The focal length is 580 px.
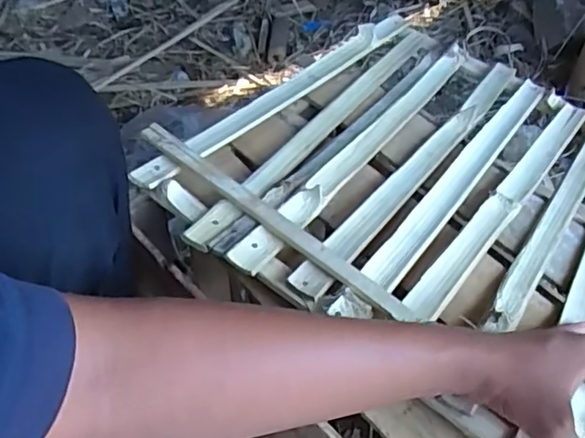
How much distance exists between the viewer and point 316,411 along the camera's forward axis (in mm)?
374

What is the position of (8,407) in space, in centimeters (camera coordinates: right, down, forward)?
(-12.8, 8.6, 27.5)

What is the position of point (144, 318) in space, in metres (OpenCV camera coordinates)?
(-0.082, 0.056, 0.333)

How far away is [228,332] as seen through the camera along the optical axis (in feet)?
1.121

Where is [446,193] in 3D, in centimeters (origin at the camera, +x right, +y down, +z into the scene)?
(16.1, -2.6, 58.7)

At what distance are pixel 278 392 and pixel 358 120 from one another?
38.0 centimetres

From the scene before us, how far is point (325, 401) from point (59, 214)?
0.239m

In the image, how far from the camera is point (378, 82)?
72.0 cm

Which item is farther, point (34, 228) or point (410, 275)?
point (410, 275)

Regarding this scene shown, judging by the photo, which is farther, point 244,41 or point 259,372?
point 244,41

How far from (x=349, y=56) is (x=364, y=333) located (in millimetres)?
455

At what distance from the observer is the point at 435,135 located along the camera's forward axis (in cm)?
65.9

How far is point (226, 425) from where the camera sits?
1.138ft

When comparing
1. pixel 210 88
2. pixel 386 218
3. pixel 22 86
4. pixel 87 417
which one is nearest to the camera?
pixel 87 417

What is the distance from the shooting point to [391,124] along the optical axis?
0.657 metres

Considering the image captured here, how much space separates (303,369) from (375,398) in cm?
5.9

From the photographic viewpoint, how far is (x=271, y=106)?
25.36 inches

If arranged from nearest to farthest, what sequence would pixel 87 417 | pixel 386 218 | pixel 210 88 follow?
pixel 87 417, pixel 386 218, pixel 210 88

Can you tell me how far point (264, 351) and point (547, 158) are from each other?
45.4 centimetres

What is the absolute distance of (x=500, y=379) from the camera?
0.373m

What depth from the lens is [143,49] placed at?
1.196m

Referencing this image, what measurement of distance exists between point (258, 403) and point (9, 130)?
253mm

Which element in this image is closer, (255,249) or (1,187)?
(1,187)
